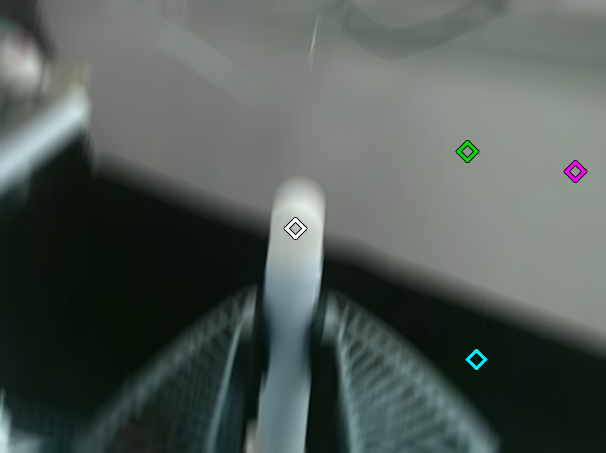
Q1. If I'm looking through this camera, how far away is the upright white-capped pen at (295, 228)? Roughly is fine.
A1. 13 centimeters, roughly.

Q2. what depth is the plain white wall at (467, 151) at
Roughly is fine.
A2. 36 centimeters, roughly.

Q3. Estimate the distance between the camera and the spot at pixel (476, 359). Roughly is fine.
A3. Approximately 42 centimeters.

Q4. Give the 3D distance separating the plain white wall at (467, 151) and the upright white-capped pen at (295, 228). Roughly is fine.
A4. Somewhere around 26 centimeters.

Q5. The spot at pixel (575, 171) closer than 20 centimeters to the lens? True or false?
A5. false

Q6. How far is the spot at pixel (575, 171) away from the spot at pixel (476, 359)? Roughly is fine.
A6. My estimate is 17 centimeters.

